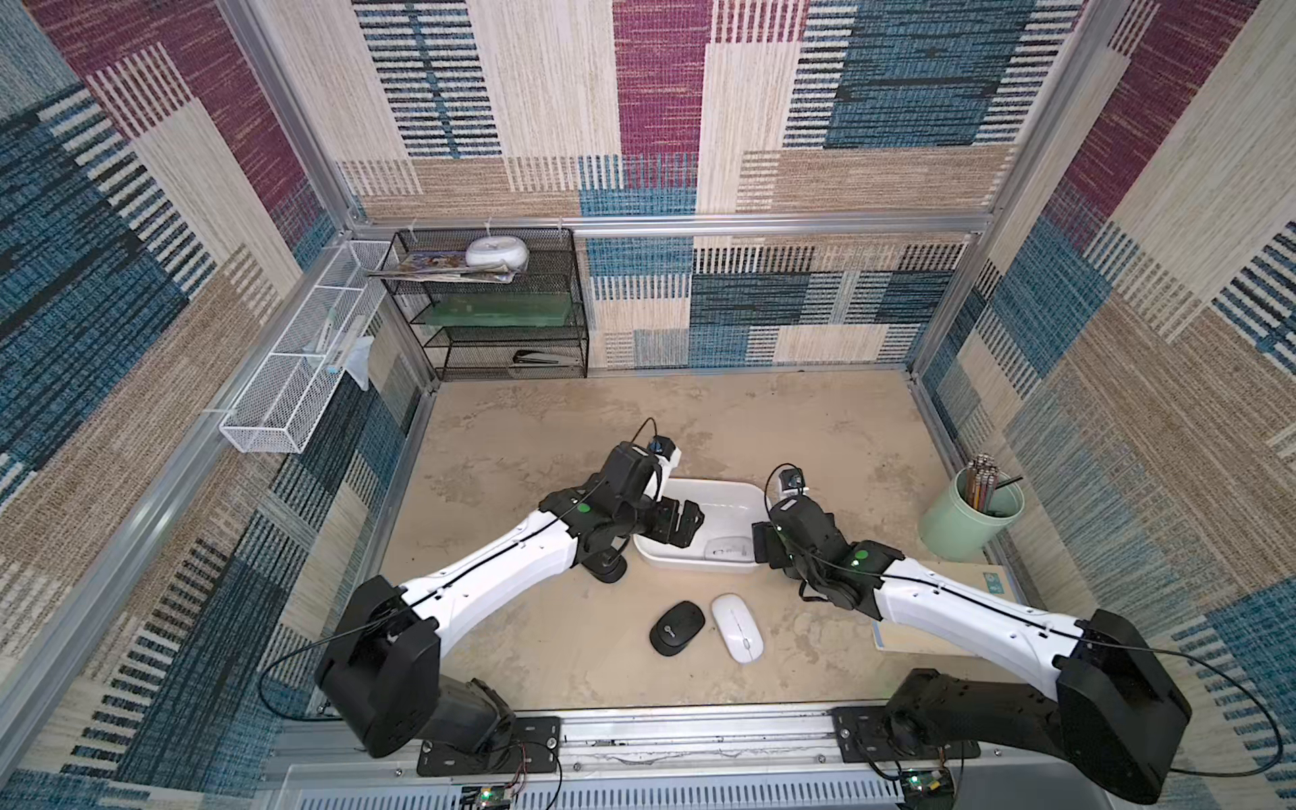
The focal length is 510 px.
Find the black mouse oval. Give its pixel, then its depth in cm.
(675, 627), 82.7 cm
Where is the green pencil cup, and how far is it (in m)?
(964, 521), 0.830 m
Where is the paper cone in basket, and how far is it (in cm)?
(356, 351), 80.1 cm
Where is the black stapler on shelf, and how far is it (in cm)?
(521, 354), 112.7 cm
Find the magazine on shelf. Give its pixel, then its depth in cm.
(442, 264), 93.6 cm
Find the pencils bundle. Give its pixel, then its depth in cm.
(983, 479), 83.0 cm
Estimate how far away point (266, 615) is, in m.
0.748
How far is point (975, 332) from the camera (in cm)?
105.3
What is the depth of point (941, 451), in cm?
110.2
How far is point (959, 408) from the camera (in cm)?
111.7
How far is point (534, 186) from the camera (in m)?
0.913
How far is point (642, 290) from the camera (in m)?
1.103
